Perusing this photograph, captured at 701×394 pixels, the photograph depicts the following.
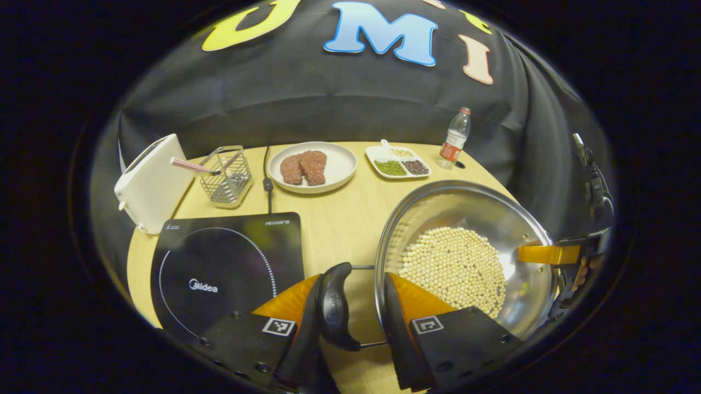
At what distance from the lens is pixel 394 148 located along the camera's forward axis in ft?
1.799

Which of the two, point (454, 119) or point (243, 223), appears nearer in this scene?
point (243, 223)

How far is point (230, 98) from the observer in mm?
354

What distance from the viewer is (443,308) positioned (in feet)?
0.245

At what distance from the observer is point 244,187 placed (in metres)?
0.338

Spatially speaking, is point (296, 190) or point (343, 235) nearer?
point (343, 235)

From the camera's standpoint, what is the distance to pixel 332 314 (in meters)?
0.089

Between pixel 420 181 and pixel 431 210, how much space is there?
24.3 centimetres

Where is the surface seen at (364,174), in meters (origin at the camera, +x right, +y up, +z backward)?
(0.036, 0.072, -0.442)

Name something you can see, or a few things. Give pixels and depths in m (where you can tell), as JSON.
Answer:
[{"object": "power cord", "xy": [268, 184]}, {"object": "black induction cooktop", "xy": [224, 267], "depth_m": 0.171}, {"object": "steel pot", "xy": [470, 213], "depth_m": 0.226}, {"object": "water bottle", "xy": [453, 139]}, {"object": "white toaster", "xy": [150, 184]}, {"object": "wire basket", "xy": [227, 174]}]

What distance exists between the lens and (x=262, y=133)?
0.486 metres

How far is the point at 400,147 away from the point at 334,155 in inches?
9.03

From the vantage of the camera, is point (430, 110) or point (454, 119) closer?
point (454, 119)

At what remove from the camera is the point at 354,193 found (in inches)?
15.07

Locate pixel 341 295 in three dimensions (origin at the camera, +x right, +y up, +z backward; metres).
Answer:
(-0.006, -0.077, -0.105)

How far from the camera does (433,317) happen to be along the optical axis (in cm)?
6.4

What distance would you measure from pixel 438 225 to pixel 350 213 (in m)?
0.168

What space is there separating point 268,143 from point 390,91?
451 millimetres
